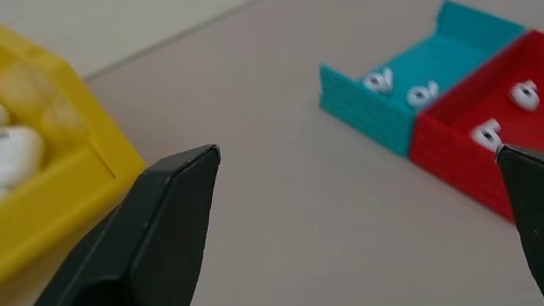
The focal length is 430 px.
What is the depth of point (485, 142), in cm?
24.3
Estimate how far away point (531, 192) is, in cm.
8.7
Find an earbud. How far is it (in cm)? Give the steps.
Position in the image: (524, 93)
Edges: (521, 83), (527, 109)
Size in the image = √((527 - 521)² + (109 - 83)²) = 27 px
Real size ≈ 1.8 cm
Depth = focal length · real size / size in the image = 430 · 1.8 / 27 = 28.7 cm
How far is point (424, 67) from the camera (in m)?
0.317
